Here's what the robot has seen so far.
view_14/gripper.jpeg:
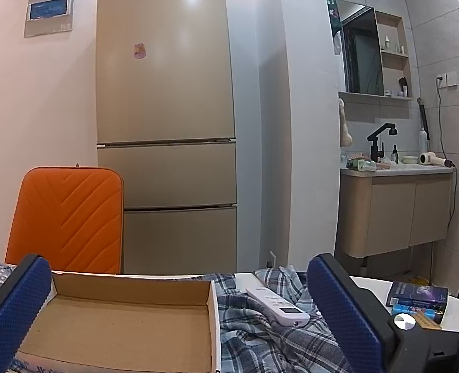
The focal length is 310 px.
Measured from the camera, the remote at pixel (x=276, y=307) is 0.36 m away.
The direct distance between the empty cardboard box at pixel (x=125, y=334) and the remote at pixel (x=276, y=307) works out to 0.19 m.
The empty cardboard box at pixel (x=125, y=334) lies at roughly 0.33 m from the camera.
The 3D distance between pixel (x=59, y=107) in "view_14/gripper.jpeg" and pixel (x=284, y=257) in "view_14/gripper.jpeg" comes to 1.41 m.
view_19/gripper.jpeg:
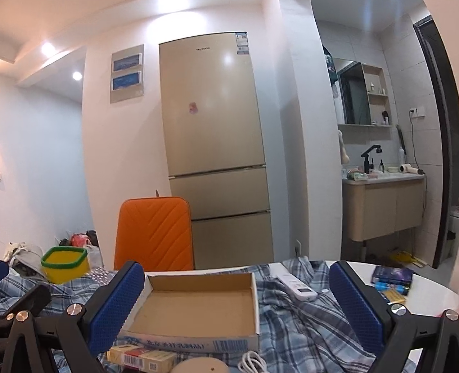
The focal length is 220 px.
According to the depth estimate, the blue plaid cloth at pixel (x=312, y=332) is 0.26 m from the camera.
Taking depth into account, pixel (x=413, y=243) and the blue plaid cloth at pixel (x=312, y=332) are 2.02 m apart.
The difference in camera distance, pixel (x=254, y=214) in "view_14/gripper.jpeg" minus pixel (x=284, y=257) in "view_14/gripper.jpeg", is 0.37 m.
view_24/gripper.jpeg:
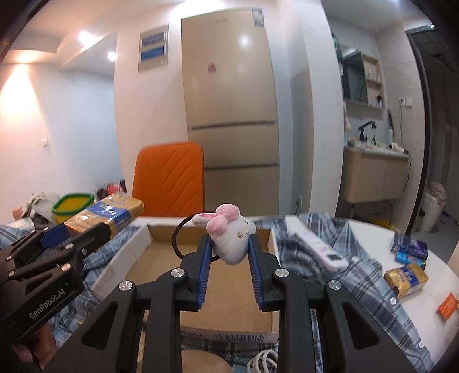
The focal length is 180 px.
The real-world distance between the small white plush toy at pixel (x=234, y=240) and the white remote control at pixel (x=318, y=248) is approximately 0.21 m.
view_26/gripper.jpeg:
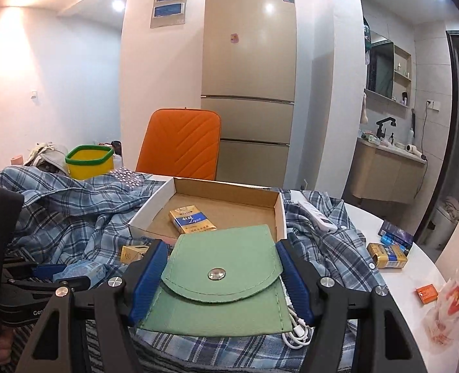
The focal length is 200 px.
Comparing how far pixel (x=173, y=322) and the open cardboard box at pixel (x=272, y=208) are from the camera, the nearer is pixel (x=173, y=322).
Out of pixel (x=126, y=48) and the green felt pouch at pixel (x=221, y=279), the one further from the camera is pixel (x=126, y=48).
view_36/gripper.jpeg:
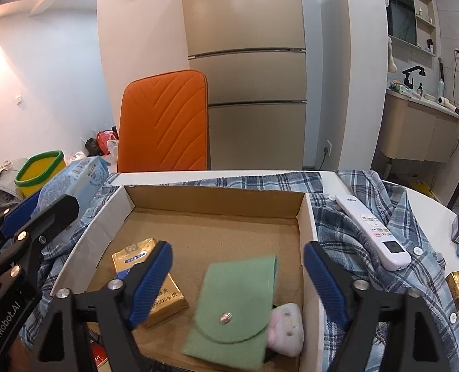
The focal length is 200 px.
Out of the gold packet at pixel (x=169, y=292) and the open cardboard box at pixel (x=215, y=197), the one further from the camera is the open cardboard box.
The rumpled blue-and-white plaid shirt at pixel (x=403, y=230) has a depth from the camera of 0.18 m.
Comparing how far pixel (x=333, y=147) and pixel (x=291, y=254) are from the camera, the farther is pixel (x=333, y=147).
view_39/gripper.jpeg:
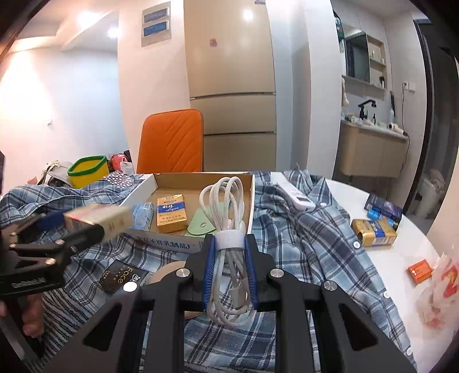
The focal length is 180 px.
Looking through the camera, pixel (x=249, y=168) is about 1.15 m away.
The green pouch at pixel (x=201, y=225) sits 0.27 m from the camera.
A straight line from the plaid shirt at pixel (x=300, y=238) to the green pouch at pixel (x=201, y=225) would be 0.16 m long.
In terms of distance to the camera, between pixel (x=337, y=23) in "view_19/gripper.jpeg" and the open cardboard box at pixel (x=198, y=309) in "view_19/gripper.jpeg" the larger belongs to pixel (x=337, y=23) in "view_19/gripper.jpeg".
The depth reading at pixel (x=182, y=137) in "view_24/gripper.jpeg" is 1.46 m.
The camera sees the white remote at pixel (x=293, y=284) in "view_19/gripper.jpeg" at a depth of 0.39 m.
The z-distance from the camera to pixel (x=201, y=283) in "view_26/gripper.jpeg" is 0.09 m.
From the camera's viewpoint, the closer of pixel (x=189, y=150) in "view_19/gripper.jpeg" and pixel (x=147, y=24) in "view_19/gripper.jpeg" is pixel (x=189, y=150) in "view_19/gripper.jpeg".
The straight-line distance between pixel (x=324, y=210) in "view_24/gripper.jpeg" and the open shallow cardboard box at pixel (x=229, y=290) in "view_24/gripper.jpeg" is 1.17 m.
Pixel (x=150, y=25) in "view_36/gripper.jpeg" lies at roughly 1.03 m from the camera.
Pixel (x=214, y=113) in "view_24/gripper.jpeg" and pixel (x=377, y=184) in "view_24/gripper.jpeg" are 1.31 m apart.
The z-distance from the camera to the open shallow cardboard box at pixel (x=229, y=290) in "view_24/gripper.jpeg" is 0.22 m.
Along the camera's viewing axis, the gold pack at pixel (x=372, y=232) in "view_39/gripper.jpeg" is 0.21 m out.
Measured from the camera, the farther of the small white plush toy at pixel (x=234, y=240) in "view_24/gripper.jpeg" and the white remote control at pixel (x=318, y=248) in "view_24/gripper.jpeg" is the white remote control.
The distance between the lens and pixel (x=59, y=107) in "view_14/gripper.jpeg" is 1.46 m.
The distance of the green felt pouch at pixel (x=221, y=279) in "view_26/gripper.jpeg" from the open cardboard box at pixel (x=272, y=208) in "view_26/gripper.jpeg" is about 0.34 m.
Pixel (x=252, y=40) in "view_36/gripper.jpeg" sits 0.69 m from the camera.
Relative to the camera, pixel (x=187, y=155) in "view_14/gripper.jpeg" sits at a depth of 1.11 m.
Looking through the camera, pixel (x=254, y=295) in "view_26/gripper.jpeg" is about 0.08 m away.
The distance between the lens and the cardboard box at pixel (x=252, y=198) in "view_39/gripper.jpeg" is 0.29 m.
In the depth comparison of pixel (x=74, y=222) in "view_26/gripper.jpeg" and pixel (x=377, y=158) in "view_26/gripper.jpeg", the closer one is pixel (x=74, y=222) in "view_26/gripper.jpeg".
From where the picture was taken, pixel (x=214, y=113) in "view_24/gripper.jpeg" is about 0.90 m away.
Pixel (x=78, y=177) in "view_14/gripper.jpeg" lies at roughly 0.68 m from the camera.
